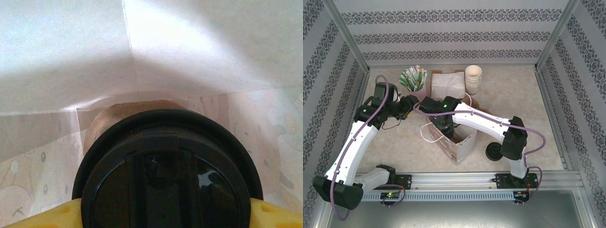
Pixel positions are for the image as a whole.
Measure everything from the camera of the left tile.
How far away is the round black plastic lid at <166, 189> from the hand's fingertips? I estimate 1.7 centimetres.
